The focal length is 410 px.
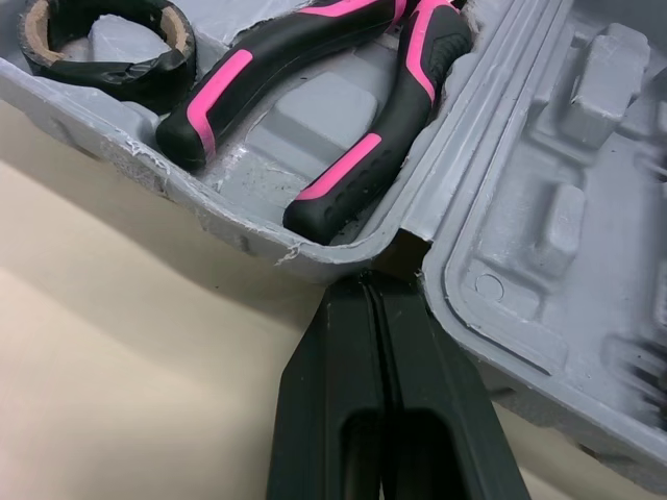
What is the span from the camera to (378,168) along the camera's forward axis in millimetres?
94

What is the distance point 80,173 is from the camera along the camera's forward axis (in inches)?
3.90

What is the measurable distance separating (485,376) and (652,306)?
0.061 metres

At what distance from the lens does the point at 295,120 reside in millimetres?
105

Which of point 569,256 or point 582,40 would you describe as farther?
point 582,40

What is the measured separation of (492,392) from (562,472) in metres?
0.027

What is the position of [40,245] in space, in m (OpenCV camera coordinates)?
(-0.069, -0.002, 0.094)

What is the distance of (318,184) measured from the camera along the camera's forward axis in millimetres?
91

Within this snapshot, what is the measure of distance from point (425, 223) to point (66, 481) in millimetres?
84

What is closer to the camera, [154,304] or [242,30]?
[154,304]

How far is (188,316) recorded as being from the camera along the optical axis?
92 millimetres

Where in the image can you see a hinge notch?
[404, 254]

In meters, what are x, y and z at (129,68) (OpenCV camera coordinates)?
(-0.046, -0.042, 0.090)

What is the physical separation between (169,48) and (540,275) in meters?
0.110

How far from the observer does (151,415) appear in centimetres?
8.3

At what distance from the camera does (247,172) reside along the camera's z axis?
0.102 m

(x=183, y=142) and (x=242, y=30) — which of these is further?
(x=242, y=30)

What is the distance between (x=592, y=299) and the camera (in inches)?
4.01
